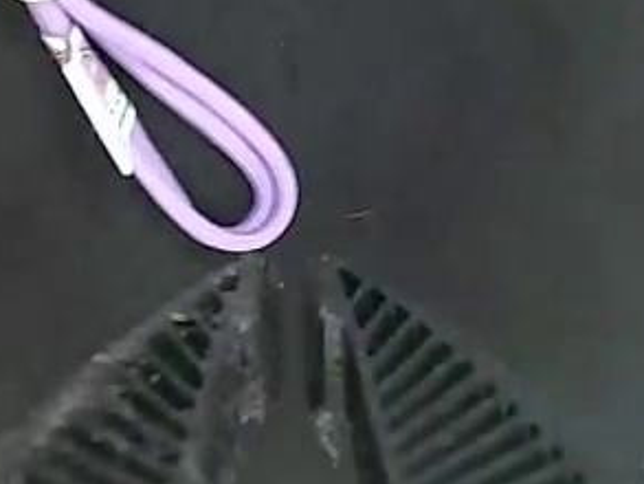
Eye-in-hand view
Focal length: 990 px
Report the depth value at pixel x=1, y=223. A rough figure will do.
0.23m.

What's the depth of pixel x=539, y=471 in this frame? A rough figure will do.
0.10m.

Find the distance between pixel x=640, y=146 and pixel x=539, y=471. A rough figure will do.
0.22m.

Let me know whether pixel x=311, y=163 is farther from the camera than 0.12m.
Yes.

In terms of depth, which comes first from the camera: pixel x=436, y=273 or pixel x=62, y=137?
Pixel x=62, y=137.

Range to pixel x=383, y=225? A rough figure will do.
0.27m.

